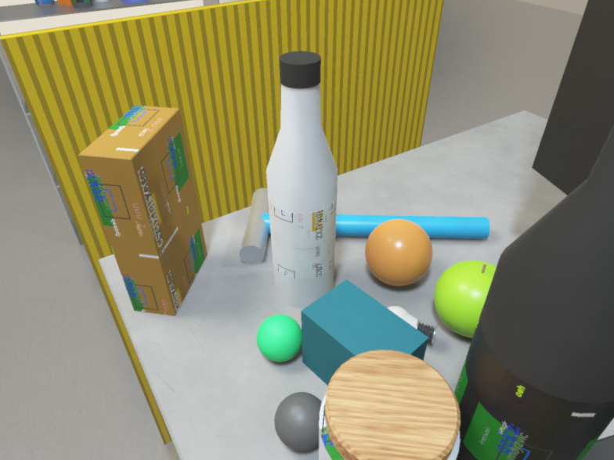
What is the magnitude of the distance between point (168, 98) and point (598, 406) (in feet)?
2.16

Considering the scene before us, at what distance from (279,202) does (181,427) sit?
192 millimetres

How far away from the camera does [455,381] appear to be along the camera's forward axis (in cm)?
38.6

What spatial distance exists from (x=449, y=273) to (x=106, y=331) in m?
1.31

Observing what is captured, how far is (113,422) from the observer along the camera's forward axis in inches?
47.45

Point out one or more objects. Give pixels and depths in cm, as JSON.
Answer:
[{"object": "ball", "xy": [298, 421], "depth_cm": 32.0}, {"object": "box", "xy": [148, 206], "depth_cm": 36.9}, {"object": "bottle", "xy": [301, 187], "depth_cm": 36.4}]

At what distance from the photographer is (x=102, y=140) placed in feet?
1.18

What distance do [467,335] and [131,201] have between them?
0.989ft

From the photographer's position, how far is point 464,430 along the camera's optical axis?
0.27m

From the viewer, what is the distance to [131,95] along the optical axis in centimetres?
66.8

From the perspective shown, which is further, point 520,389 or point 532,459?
point 532,459

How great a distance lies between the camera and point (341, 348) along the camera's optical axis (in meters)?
0.34

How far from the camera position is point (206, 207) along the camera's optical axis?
33.19 inches

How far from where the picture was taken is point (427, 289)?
47.0 cm

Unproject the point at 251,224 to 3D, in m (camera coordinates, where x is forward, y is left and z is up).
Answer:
(0.514, 0.062, 0.006)

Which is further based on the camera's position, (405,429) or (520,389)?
(405,429)

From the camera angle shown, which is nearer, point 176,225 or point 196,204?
point 176,225

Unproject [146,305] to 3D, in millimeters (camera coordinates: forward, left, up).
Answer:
(441, 153, -72)
